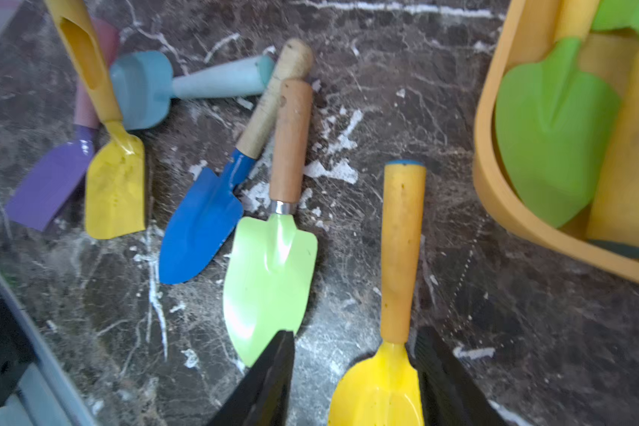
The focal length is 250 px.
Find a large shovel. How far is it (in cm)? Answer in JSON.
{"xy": [203, 221], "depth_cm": 20.8}
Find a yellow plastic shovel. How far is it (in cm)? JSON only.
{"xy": [116, 173], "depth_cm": 24.7}
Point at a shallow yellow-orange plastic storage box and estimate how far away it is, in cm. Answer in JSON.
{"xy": [527, 36], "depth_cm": 17.0}
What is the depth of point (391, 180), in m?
0.151
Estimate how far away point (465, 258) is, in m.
0.163
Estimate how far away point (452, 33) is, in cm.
19.1
